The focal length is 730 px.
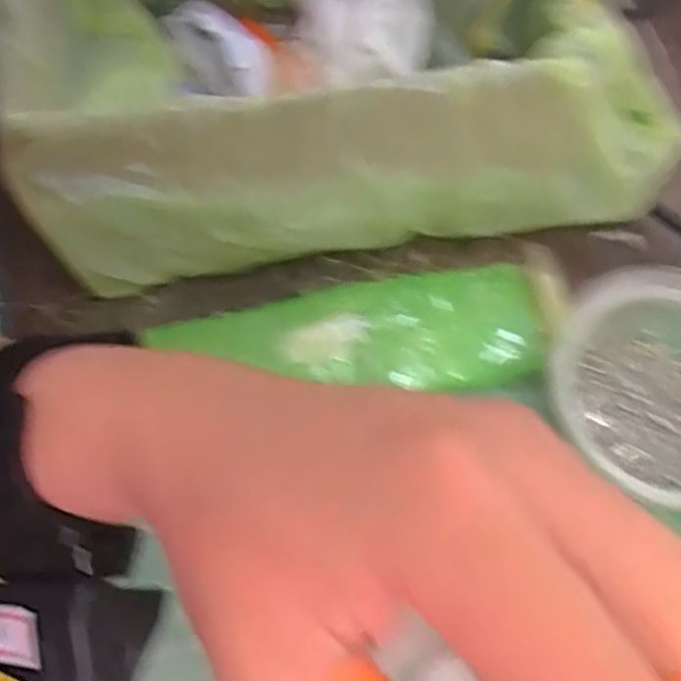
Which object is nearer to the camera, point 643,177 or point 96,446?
point 96,446

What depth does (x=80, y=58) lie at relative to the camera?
0.317 metres

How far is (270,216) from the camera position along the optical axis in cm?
31.4

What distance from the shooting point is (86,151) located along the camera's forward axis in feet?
0.912

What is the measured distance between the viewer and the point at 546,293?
1.114 ft

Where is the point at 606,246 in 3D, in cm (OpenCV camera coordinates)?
(13.8, -4.9, 36.8)

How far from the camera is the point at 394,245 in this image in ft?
1.145

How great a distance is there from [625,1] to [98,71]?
0.308 meters

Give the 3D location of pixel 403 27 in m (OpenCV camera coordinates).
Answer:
(0.031, -0.152, 0.343)

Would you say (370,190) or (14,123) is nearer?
(14,123)

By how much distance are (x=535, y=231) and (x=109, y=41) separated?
22.0cm

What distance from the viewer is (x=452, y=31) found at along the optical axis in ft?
1.172

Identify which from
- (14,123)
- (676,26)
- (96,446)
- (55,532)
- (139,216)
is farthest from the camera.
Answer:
(676,26)

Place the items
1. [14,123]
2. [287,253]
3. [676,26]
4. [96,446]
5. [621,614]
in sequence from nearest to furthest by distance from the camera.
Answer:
[621,614]
[96,446]
[14,123]
[287,253]
[676,26]

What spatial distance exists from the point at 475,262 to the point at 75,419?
0.219 m

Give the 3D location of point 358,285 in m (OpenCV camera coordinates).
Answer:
(0.009, -0.027, 0.344)

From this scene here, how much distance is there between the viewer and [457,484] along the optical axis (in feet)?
0.394

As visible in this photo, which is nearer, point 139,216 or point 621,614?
point 621,614

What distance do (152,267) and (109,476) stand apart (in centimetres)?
16.1

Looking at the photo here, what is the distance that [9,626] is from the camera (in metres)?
0.207

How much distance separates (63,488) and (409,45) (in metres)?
0.264

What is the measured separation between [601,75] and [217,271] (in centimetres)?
18.7

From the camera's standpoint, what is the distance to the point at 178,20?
32.3cm
